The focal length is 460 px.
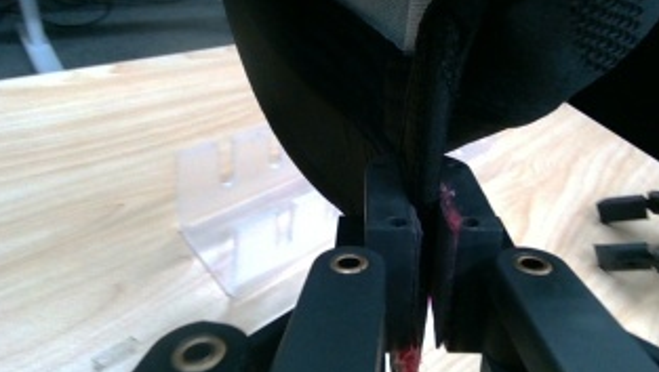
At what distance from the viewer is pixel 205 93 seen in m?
0.43

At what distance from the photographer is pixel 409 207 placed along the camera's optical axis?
8.5 cm

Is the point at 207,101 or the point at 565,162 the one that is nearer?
the point at 207,101

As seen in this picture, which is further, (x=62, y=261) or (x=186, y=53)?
(x=186, y=53)

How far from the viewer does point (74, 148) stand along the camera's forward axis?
1.154 feet

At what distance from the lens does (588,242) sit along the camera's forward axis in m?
0.38

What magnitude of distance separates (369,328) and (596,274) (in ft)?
1.22

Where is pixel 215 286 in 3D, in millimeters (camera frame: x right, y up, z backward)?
(-70, -62, -291)

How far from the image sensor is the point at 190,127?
39.4 centimetres

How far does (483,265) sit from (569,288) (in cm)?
1.6

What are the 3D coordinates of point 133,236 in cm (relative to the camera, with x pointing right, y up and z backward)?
(-12.6, -3.2, -30.6)

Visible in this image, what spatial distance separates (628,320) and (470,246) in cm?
33.6

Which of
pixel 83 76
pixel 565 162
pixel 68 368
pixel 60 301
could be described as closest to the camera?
pixel 68 368

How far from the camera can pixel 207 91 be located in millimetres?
436

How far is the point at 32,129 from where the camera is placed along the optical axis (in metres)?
0.36

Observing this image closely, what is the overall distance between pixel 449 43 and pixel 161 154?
12.89 inches

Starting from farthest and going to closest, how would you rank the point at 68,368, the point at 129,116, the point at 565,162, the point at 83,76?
the point at 565,162
the point at 83,76
the point at 129,116
the point at 68,368

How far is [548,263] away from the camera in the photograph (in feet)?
0.23

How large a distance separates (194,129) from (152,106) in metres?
0.04

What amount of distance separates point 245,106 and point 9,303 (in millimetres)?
237

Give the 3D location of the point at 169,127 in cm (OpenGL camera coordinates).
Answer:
(-13.2, 5.0, -38.9)

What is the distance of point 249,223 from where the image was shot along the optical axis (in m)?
0.25
